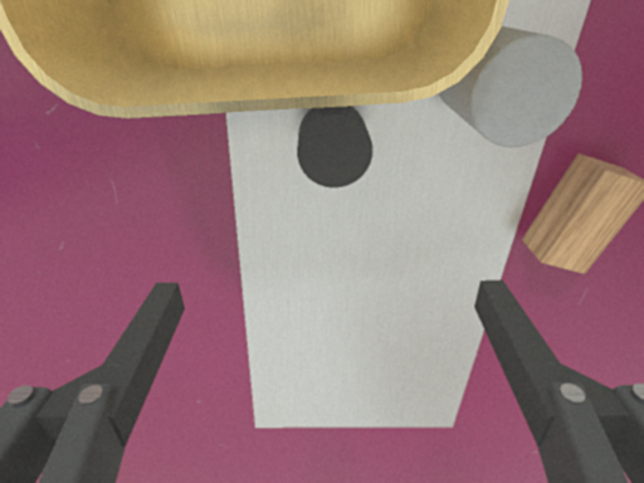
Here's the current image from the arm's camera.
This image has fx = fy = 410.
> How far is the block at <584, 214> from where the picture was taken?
0.26 meters
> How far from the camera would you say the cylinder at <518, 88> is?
0.18 meters
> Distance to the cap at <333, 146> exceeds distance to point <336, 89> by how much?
0.06 meters
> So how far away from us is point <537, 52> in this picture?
0.17 meters
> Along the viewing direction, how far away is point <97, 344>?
0.35 meters
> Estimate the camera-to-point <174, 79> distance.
0.21 meters
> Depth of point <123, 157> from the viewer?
0.26 meters
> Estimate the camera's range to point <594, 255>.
0.28 meters
